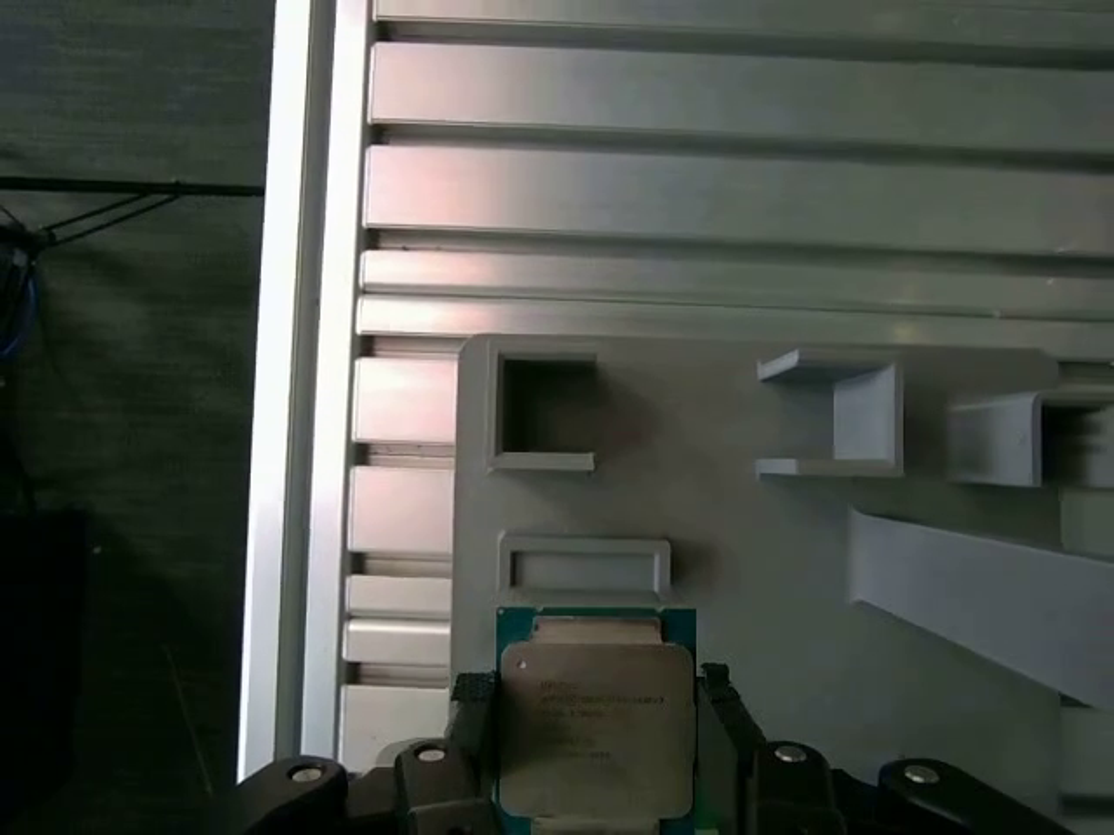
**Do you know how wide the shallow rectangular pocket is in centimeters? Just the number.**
1.9

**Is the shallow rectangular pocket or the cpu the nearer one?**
cpu

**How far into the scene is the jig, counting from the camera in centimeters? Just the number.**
24.5

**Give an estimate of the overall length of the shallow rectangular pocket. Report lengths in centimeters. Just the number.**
5.8

